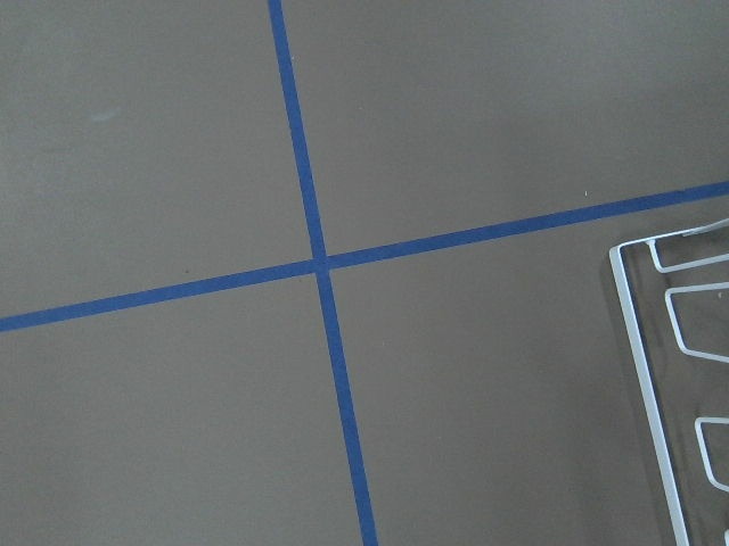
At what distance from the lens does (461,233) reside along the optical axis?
38.8 cm

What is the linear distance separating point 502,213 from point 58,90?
1.162 ft

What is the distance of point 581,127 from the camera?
395mm

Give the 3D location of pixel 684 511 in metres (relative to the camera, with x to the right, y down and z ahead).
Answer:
(0.219, 0.162, 0.360)

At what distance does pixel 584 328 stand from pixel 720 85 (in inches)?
8.37

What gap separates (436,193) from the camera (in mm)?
392

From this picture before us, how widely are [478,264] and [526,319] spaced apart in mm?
52

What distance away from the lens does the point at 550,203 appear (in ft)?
1.275

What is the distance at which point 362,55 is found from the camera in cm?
40.6

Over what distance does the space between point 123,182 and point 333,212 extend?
16.1cm

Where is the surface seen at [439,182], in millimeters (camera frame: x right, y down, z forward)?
(55, -69, 393)

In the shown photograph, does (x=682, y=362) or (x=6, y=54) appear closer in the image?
(x=682, y=362)

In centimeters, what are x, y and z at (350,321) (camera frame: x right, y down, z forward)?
(-1.0, 3.3, 38.3)

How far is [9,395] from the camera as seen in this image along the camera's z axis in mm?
384

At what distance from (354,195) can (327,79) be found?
9.4 cm

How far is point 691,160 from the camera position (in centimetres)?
39.0

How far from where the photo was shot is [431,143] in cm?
39.6

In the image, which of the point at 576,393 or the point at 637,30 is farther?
the point at 637,30

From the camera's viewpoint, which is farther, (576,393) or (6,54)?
(6,54)

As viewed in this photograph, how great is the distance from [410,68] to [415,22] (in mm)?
38

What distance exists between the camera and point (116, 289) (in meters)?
0.391
